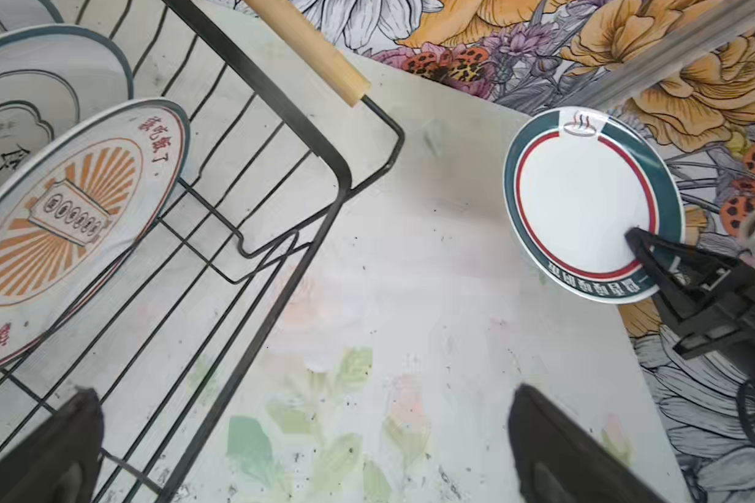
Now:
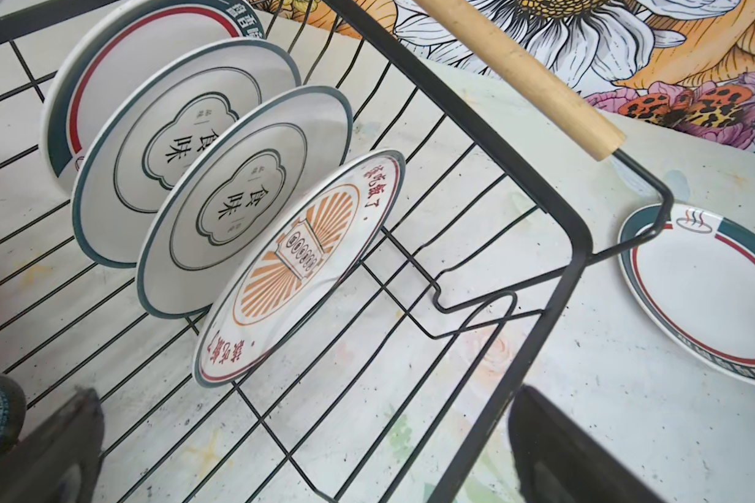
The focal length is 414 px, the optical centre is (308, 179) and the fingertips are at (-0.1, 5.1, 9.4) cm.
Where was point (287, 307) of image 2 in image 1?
[71, 277]
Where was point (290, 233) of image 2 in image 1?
[46, 196]
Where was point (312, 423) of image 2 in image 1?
[105, 391]
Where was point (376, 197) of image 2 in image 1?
[164, 151]
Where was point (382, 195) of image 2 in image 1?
[170, 149]
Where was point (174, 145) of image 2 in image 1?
out of view
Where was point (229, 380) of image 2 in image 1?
out of view
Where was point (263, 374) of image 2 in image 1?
[46, 353]
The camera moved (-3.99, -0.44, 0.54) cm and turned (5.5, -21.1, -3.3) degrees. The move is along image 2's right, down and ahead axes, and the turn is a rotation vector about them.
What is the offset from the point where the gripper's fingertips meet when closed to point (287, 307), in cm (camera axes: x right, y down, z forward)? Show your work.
Match in image 1: (71, 277)
Lens distortion: small
Corrected for the turn = (71, 277) rotated by (-5.5, 21.1, 3.3) degrees = (236, 297)
Disparity in x = 236 - 287 = -51 px
Pixels from centre = 236 - 308 = -72 px
Depth = (focal length × move right - pixels from centre × move ahead) / disparity = (414 × (-3.99) - (-72) × 0.54) / (-51) = (-1651.86 - (-38.88)) / (-51) = -1612.98 / (-51) = 31.6 cm
Right of the camera ≈ -1.6 cm
Down from the camera ≈ 9.1 cm
From the fingertips = (right, down, depth) - fingertips = (-1.6, 9.1, 31.6) - (-0.1, 5.1, 9.4) = (-1.5, 4.0, 22.2) cm
Is that point where the fingertips would close? no
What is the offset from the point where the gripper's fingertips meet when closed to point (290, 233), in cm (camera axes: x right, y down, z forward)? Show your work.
Match in image 1: (46, 196)
Lens distortion: small
Corrected for the turn = (46, 196) rotated by (-5.5, 21.1, 3.3) degrees = (223, 222)
Disparity in x = 223 - 290 = -67 px
Pixels from centre = 223 - 308 = -85 px
Depth = (focal length × move right - pixels from centre × move ahead) / disparity = (414 × (-3.99) - (-85) × 0.54) / (-67) = (-1651.86 - (-45.9)) / (-67) = -1605.96 / (-67) = 24.0 cm
Right of the camera ≈ -1.0 cm
Down from the camera ≈ 2.9 cm
From the fingertips = (right, down, depth) - fingertips = (-1.0, 2.9, 24.0) - (-0.1, 5.1, 9.4) = (-0.9, -2.2, 14.6) cm
Is that point where the fingertips would close? no
